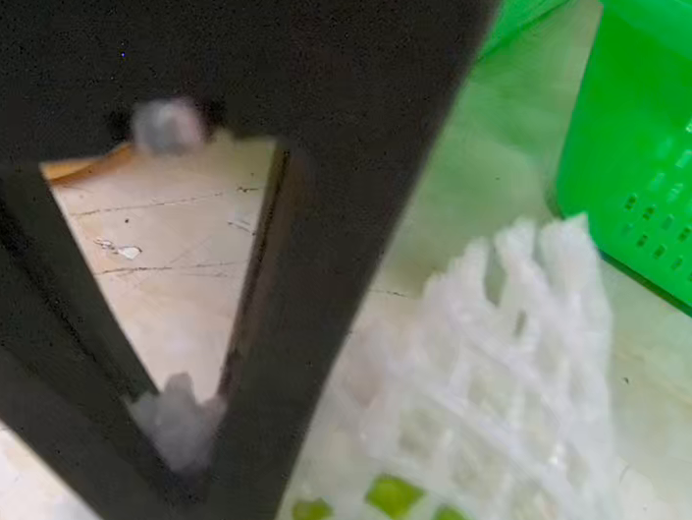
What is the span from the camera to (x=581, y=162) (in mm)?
277

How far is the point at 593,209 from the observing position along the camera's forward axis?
28.0cm

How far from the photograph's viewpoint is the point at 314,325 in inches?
2.57

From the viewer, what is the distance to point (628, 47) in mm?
238

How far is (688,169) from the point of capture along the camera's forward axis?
245 millimetres

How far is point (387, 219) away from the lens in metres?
0.059

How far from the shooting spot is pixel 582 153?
27.6 centimetres
